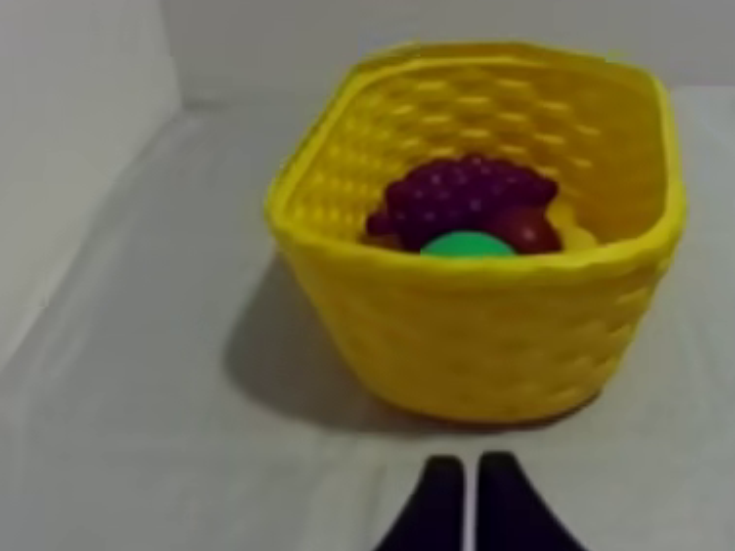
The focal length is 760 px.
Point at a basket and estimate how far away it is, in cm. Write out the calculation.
Pixel: (481, 339)
Edge pixels: (274, 233), (679, 233)
Apparent size = 679 - 274 = 405 px
Physical size ≈ 17.2 cm
Depth = focal length * physical size / apparent size = 760 * 17.2 / 405 = 32.3 cm
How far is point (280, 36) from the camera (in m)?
0.679
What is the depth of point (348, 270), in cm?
30.7
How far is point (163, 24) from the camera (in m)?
0.673
